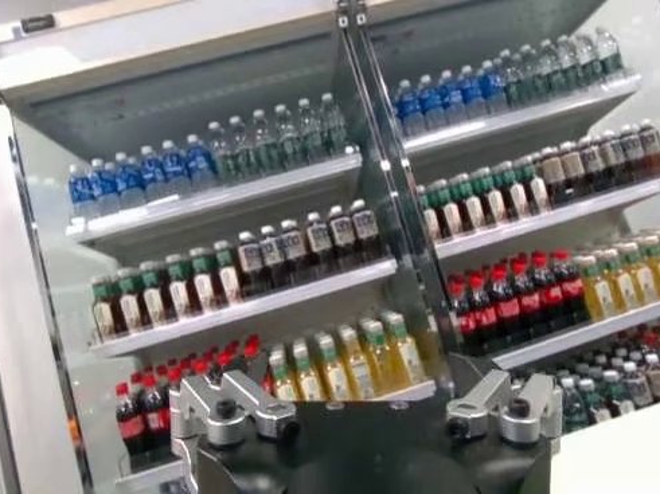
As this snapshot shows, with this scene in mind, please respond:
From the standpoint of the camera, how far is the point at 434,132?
4.601ft

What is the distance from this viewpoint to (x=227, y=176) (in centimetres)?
136.1

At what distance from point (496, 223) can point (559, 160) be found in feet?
0.974

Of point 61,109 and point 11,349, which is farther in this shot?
point 11,349

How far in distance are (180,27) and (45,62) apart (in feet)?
1.228

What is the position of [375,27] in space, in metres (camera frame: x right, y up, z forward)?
(0.143, 0.684, 1.389)

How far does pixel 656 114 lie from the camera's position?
1452 millimetres

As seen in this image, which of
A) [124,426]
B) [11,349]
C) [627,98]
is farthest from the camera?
[11,349]

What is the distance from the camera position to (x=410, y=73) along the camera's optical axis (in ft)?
5.287

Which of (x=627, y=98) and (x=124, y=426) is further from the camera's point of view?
(x=627, y=98)

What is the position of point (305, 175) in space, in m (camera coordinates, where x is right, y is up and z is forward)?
(-0.071, 0.213, 1.322)

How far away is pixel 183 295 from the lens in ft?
4.167

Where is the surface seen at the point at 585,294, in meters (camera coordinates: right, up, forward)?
(0.787, -0.147, 1.354)

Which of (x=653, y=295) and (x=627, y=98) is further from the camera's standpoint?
(x=627, y=98)

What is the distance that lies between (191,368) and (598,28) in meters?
1.754

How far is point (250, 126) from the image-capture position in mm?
1413

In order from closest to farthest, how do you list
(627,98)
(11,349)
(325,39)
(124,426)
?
(124,426)
(325,39)
(627,98)
(11,349)

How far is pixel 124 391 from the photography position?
1.219 meters

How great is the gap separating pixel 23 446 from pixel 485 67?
2224 millimetres

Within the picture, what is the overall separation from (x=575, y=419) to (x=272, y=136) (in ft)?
4.020

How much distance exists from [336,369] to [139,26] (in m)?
1.111

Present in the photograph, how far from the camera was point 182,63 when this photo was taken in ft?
4.243

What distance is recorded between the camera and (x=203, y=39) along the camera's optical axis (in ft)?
4.082
